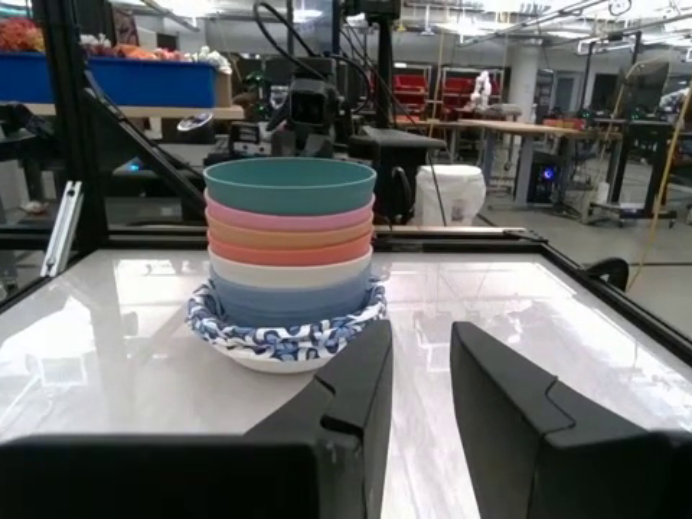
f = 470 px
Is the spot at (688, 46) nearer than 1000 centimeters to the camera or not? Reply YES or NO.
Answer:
YES.
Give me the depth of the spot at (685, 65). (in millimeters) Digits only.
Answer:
4783
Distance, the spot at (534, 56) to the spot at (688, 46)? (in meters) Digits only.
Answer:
1.601
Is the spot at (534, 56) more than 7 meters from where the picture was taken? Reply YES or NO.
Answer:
NO.
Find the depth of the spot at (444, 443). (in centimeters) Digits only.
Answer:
35.1
